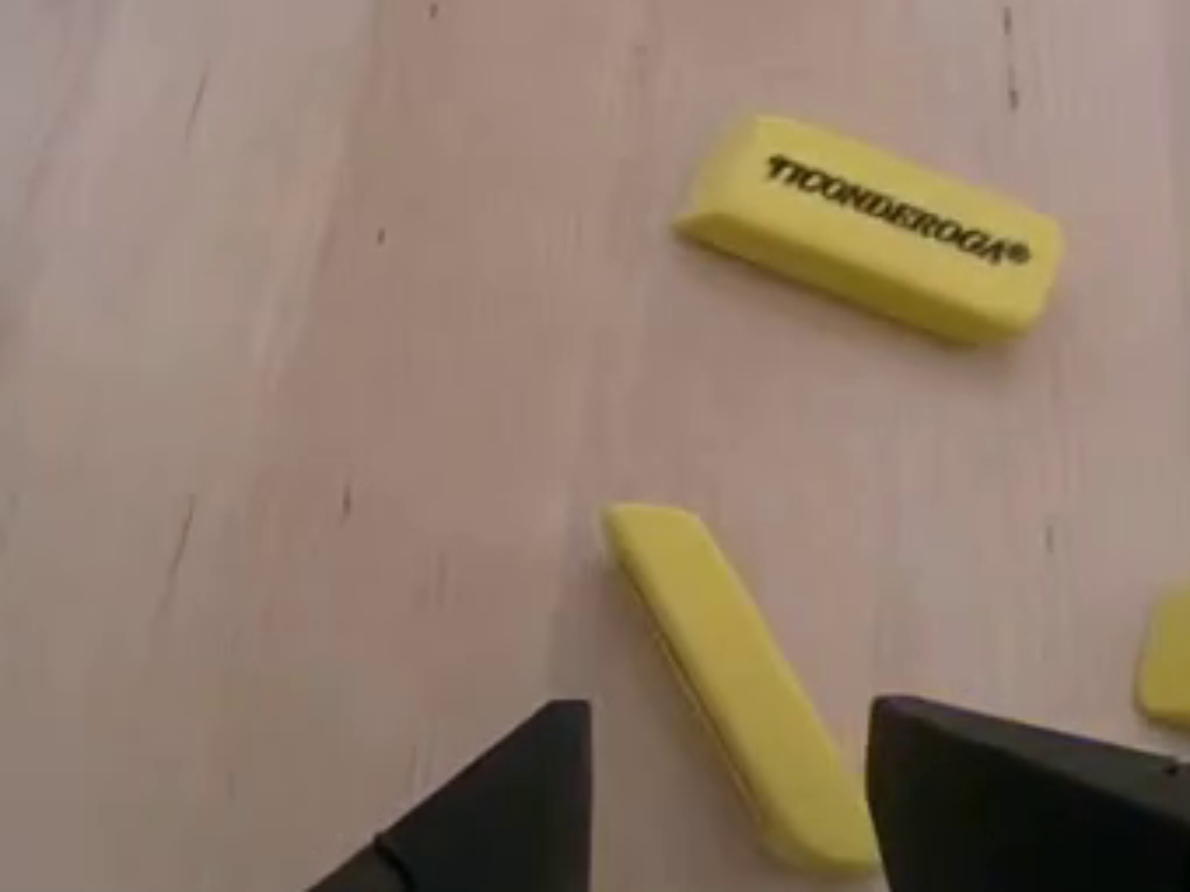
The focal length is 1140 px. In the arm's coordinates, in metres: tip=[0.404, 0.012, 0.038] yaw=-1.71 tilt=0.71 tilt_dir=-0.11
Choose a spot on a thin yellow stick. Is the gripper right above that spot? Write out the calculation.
Thin yellow stick: at (736, 683)
Going straight down, the gripper lands at: (727, 817)
Gap right in the picture ≈ 0.001 m
Gap up in the picture ≈ 0.016 m
Picture right, in the arm's axes = (cos(yaw), sin(yaw)) = (cos(-1.71), sin(-1.71)) = (-0.139, -0.990)
Picture up, in the arm's axes = (-sin(yaw), cos(yaw)) = (0.990, -0.139)
Move = gap right · picture right + gap up · picture up = 0.001 · (-0.139, -0.990) + 0.016 · (0.990, -0.139) = (0.016, -0.003) m
Target = tip + move = (0.404, 0.012) + (0.016, -0.003) = (0.420, 0.009) m
Length of the move = √(0.016² + (-0.003)²) = 0.016 m
Lined up (within 0.02 m)? 0.016 < 0.02, so yes
